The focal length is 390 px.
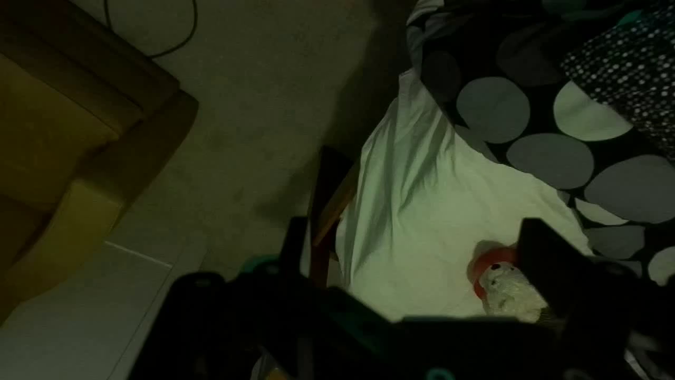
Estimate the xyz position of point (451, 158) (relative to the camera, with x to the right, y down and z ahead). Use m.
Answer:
(0.190, -0.057, 0.663)

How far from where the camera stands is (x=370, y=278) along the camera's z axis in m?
0.816

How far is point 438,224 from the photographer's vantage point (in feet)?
2.369

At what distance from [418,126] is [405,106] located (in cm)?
4.9

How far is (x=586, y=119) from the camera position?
44.3cm

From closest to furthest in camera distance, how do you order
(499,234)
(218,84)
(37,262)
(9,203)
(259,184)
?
1. (499,234)
2. (37,262)
3. (9,203)
4. (218,84)
5. (259,184)

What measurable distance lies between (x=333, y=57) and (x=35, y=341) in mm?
1283

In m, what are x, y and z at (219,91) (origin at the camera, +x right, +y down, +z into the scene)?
(-0.422, -0.348, 1.345)

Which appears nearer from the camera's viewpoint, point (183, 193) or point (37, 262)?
point (37, 262)

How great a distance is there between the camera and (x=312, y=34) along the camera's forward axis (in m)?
1.212

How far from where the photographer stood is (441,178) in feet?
2.232

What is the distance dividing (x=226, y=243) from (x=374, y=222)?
47.09 inches

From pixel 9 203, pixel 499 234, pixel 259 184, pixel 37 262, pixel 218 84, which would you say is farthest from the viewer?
pixel 259 184

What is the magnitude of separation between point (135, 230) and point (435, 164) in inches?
55.79

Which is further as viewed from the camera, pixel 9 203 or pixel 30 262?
pixel 9 203

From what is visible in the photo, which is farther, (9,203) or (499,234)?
(9,203)

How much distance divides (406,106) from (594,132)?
348mm

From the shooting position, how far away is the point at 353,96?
133.6 cm

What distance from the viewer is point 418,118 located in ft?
2.383

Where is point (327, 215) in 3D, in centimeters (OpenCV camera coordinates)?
(-3.5, 6.3, 102.4)

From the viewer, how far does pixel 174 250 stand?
66.72 inches

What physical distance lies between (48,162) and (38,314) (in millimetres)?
566

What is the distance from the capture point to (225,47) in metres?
1.251
